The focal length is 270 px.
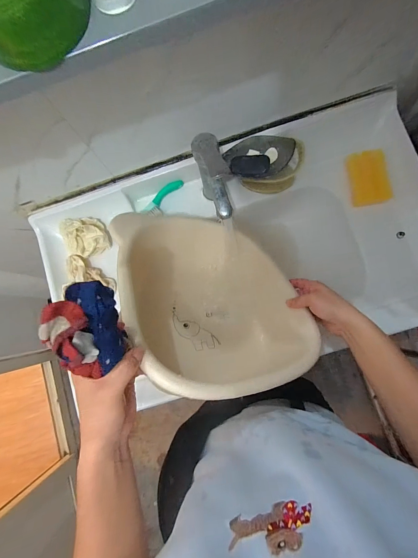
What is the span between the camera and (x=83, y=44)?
0.731 ft

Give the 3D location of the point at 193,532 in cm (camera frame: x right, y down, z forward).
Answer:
(-1.4, 23.4, 24.8)

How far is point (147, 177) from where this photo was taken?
0.580 meters

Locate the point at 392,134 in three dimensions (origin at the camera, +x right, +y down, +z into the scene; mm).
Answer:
(363, -286, 532)

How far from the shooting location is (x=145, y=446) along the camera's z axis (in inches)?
51.60

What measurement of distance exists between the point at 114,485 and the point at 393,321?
0.544m

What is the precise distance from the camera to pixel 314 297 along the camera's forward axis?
44.7cm

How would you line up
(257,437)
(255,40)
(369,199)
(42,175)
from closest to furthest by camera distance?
(257,437)
(255,40)
(42,175)
(369,199)

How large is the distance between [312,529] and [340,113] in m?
0.637

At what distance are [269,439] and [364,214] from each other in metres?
0.467

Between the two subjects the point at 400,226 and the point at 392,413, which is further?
the point at 400,226

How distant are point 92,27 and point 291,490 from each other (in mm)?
441

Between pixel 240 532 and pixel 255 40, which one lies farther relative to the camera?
pixel 255 40

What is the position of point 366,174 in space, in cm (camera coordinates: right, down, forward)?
(32.0, -21.2, 54.6)

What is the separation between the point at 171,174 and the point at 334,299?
0.416 m

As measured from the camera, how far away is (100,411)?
11.10 inches

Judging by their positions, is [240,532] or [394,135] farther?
[394,135]

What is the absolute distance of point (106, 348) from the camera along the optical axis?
0.268m

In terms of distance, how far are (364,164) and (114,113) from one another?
1.570ft

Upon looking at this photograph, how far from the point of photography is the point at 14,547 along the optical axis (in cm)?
90.2

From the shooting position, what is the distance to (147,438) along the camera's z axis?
1328 millimetres

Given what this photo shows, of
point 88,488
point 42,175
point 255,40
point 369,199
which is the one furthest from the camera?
point 369,199

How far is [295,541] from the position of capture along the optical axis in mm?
206
